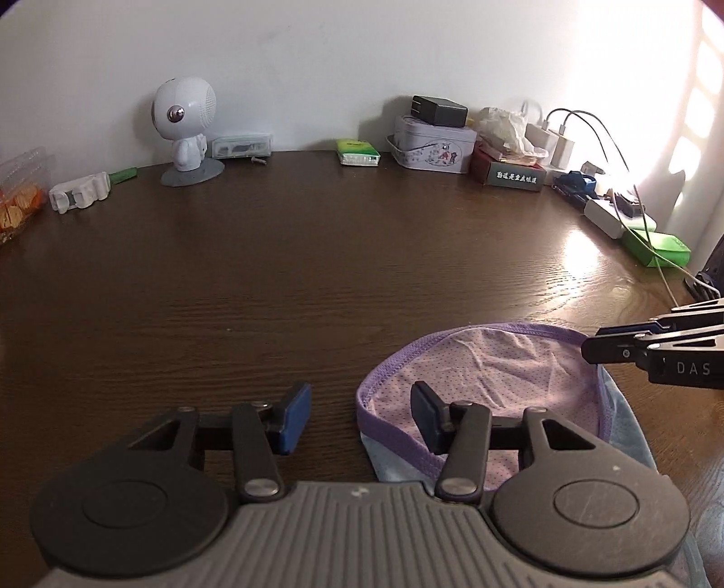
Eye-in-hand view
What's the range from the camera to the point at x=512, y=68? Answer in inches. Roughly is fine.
About 15in.
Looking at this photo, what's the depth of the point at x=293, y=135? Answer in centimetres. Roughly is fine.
It's about 44cm away.
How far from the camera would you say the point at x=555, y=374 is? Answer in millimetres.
Roughly 197mm from the viewpoint.
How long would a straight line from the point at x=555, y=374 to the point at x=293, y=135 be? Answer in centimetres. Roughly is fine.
I get 44cm.
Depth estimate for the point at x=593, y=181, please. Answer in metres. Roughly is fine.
Around 0.40m.
